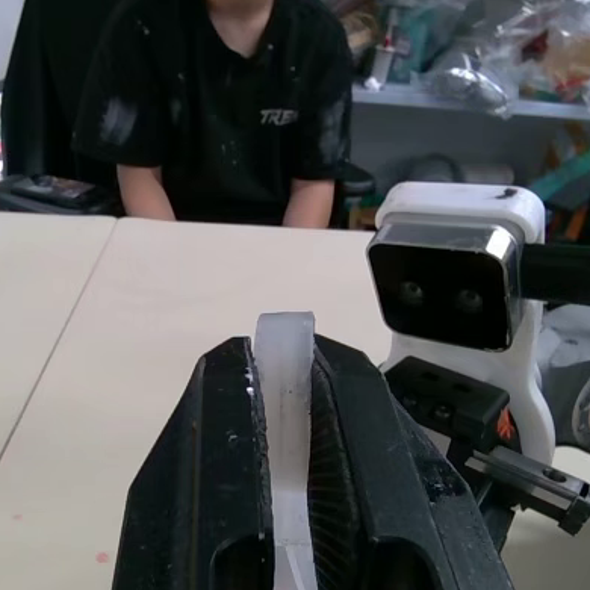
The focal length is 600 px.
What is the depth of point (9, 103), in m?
1.098
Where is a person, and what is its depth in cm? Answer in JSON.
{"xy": [224, 82], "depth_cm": 88.3}
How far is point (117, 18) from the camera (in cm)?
88.0
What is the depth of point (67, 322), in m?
0.497
